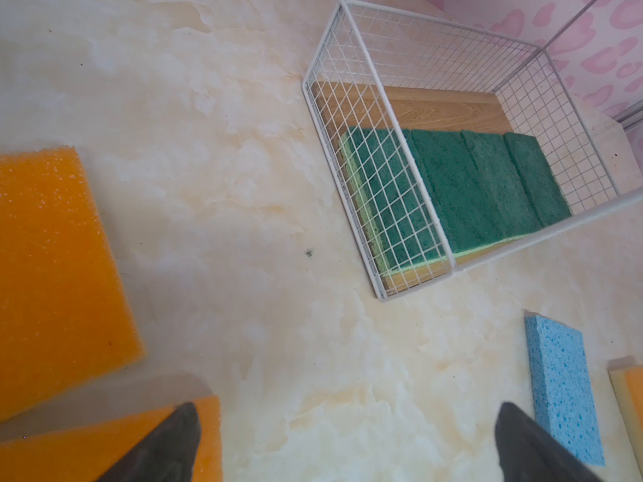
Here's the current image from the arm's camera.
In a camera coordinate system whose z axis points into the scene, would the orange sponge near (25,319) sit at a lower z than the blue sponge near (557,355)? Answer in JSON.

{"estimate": "yes"}

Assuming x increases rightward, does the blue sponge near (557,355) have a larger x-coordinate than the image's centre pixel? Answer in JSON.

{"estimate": "yes"}

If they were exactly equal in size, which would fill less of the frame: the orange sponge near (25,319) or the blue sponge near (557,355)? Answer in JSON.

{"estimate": "the blue sponge"}

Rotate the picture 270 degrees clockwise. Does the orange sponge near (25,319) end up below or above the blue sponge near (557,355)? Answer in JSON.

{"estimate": "below"}

